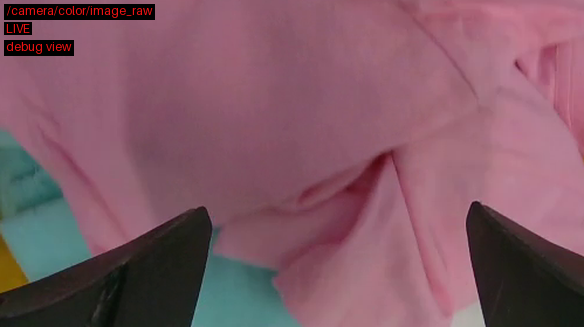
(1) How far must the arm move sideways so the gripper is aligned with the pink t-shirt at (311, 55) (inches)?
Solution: Left: 0.3 inches.
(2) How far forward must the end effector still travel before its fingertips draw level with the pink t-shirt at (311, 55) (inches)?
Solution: 2.1 inches.
